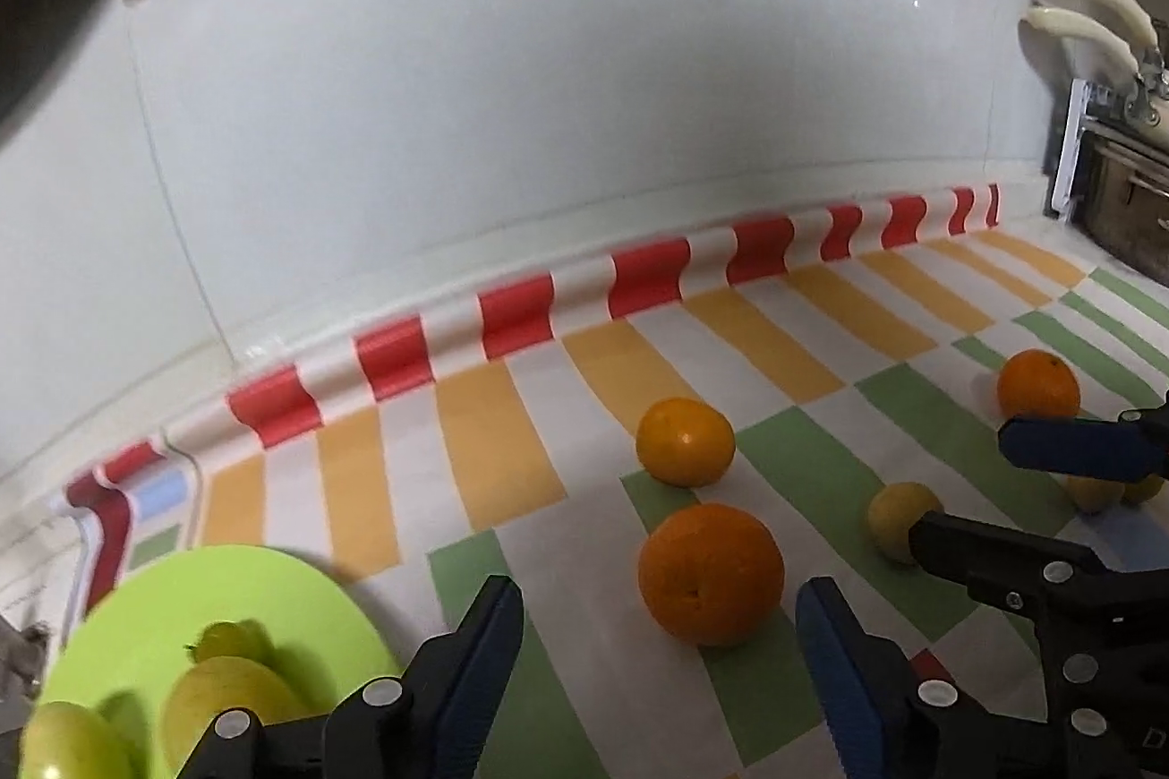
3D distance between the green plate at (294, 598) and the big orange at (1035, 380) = 297 mm
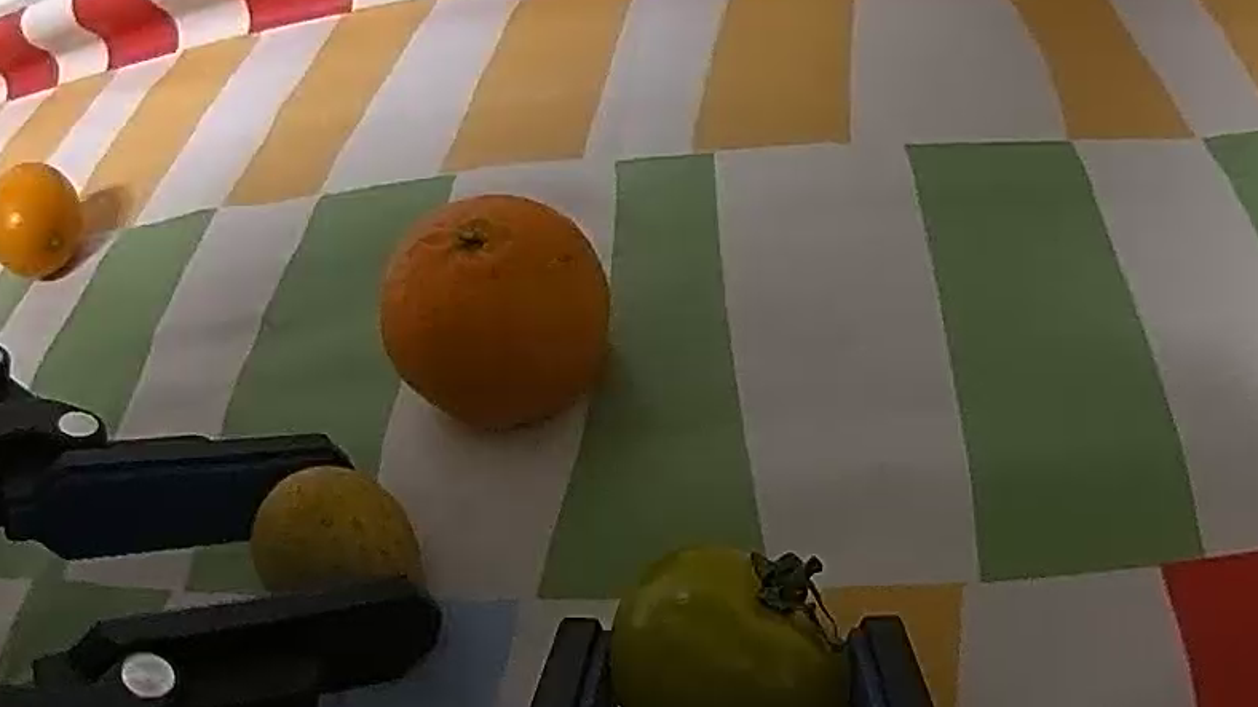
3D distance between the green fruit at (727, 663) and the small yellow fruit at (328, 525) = 68 mm
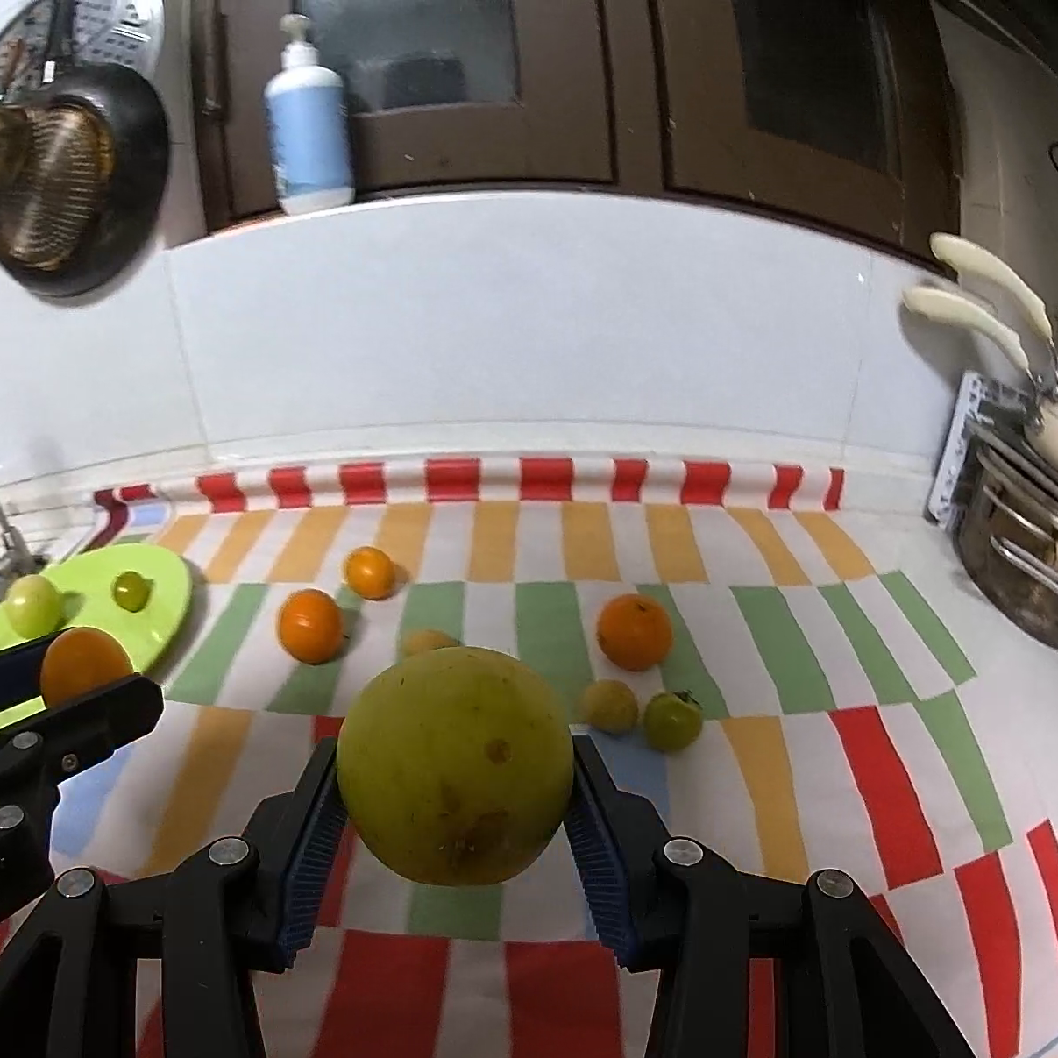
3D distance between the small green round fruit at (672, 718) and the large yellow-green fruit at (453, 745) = 173 mm
